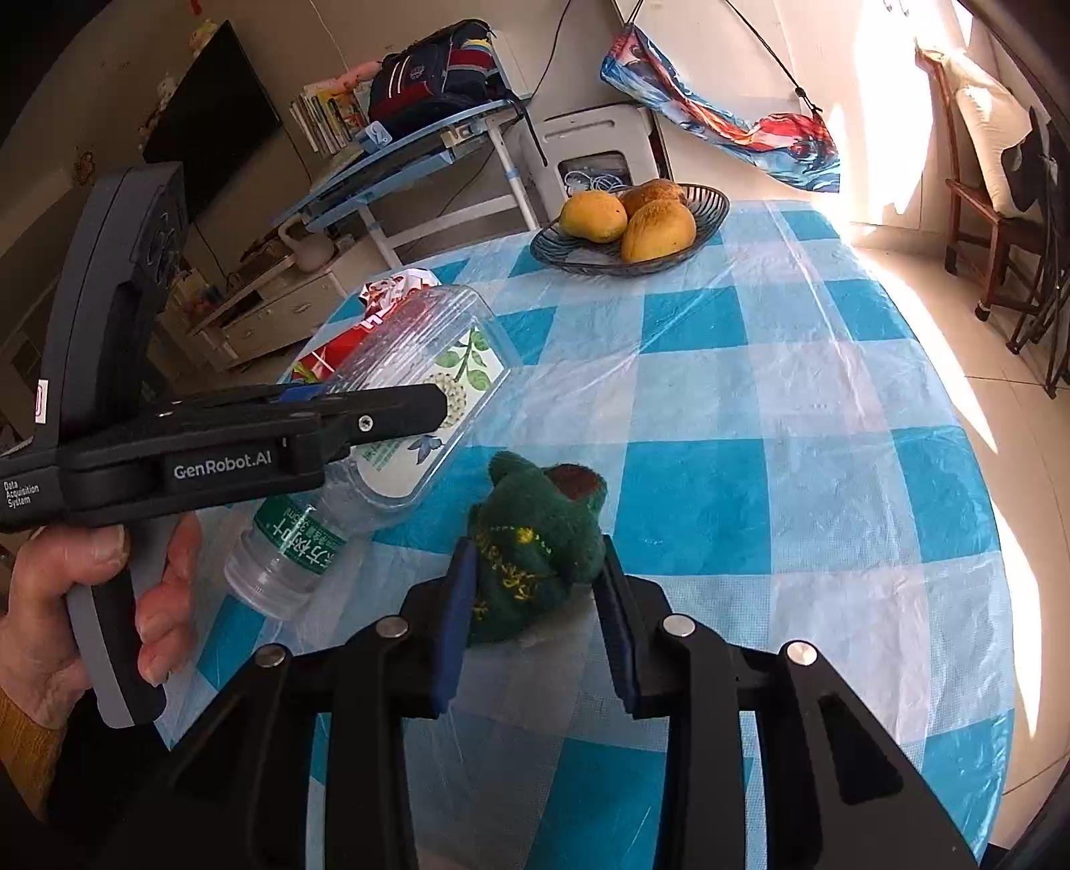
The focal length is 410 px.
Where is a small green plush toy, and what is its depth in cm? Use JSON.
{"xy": [536, 536], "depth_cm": 11.5}
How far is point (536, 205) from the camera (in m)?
1.140
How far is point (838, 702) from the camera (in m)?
0.046
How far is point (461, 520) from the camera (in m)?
0.169
